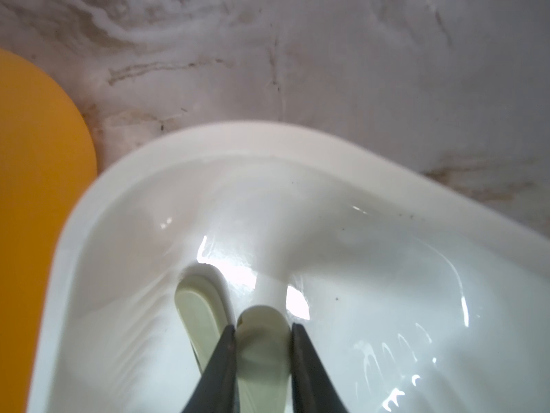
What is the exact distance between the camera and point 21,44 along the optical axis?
0.329 ft

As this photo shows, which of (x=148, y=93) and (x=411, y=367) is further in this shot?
(x=411, y=367)

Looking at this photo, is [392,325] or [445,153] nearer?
[445,153]

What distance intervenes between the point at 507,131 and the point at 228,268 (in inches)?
5.18

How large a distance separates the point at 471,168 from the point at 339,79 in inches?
2.58

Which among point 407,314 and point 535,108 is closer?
point 535,108

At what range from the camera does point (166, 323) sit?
0.418 feet

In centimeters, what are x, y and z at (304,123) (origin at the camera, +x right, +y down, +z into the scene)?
(1.2, -3.3, 10.1)

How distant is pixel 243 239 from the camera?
0.372 feet

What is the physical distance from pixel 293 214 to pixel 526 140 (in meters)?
0.096

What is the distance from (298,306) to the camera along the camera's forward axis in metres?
0.122

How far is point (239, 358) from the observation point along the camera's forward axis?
8.3 centimetres

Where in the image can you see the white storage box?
(260, 140)

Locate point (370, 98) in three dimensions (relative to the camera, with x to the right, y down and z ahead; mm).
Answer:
(38, -41, 96)

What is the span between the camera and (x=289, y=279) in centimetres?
11.8

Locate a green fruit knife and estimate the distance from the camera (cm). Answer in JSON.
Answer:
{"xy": [262, 340], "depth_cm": 8.3}

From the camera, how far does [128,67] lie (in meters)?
0.100

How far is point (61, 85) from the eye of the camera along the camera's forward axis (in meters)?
0.103

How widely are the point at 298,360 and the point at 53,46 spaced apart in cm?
15.8
